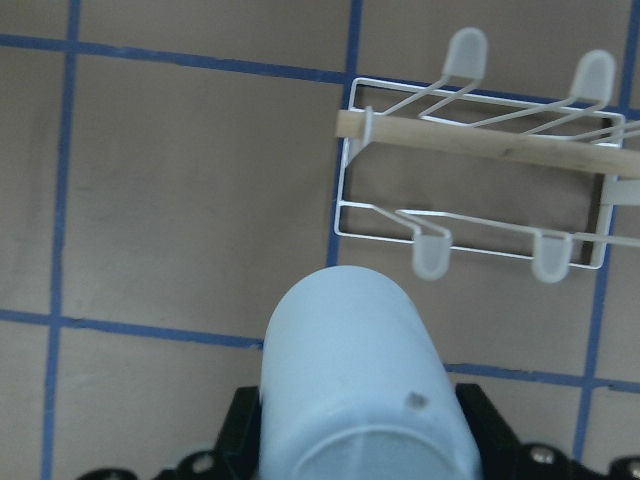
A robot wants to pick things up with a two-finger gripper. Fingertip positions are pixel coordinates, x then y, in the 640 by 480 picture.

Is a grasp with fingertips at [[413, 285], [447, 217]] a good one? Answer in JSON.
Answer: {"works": true}

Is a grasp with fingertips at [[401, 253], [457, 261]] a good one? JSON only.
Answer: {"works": true}

